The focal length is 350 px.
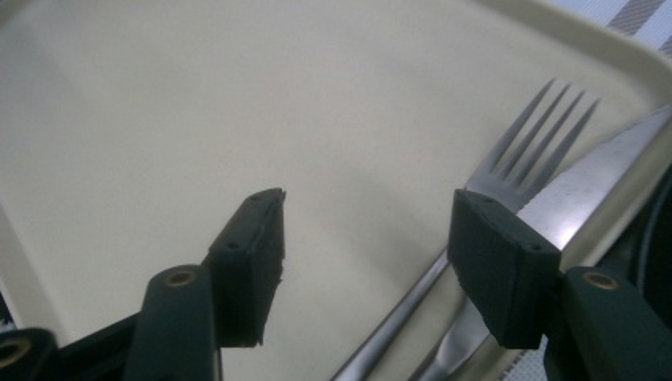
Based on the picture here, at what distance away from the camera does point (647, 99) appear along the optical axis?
0.453 feet

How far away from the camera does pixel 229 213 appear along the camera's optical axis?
17.0cm

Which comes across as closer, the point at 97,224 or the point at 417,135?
the point at 417,135

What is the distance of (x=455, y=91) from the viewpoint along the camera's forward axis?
16.4 centimetres

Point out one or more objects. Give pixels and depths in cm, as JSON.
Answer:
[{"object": "fork", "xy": [523, 150], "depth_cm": 14.4}]

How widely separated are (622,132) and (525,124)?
3.4cm

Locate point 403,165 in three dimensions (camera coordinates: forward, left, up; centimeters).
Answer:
(15.8, -3.1, 1.1)

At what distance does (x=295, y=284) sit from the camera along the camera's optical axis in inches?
5.97

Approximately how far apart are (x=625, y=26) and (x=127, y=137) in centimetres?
26.1

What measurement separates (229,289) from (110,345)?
0.072 ft

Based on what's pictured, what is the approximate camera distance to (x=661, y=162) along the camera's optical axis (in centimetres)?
12.6

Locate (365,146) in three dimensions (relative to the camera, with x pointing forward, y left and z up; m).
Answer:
(0.165, -0.014, 0.021)

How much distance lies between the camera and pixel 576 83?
150 millimetres

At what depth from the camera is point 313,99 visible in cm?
18.0

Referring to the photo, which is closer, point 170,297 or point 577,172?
point 170,297

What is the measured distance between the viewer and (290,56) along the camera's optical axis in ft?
0.634

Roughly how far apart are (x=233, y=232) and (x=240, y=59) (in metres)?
0.155

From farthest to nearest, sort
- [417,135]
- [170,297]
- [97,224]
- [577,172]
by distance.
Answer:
[97,224] → [417,135] → [577,172] → [170,297]
